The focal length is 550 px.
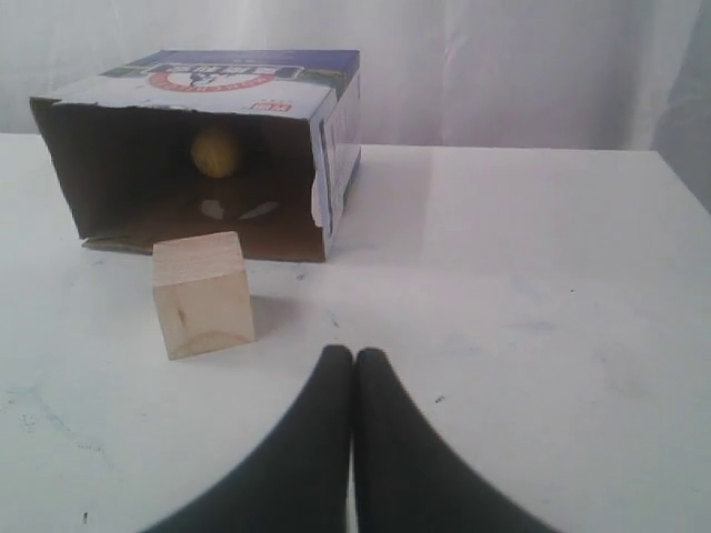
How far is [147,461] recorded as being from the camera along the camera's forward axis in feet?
1.039

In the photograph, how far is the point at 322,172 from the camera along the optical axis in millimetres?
460

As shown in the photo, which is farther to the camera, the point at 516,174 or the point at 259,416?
the point at 516,174

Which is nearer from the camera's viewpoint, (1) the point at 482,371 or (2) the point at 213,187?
(1) the point at 482,371

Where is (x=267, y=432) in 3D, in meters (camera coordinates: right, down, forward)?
(-0.052, 0.114, 0.332)

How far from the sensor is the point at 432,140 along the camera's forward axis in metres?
0.794

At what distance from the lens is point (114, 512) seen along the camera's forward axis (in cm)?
29.1

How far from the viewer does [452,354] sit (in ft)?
1.258

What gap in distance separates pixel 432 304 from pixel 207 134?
340 millimetres

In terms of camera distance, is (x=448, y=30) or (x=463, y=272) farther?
(x=448, y=30)

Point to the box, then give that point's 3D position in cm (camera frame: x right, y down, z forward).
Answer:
(199, 110), at (-12.3, -10.7, 43.8)

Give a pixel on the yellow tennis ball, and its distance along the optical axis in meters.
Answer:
[214, 151], 0.622 meters

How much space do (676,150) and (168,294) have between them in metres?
0.692

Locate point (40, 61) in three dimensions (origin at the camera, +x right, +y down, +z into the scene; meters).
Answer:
(-0.480, -0.279, 0.846)

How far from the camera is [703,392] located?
1.141 feet

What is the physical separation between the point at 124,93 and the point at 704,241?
0.532m

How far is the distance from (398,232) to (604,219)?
0.203m

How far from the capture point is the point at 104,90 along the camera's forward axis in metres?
0.491

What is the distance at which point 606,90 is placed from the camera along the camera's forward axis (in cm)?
72.1
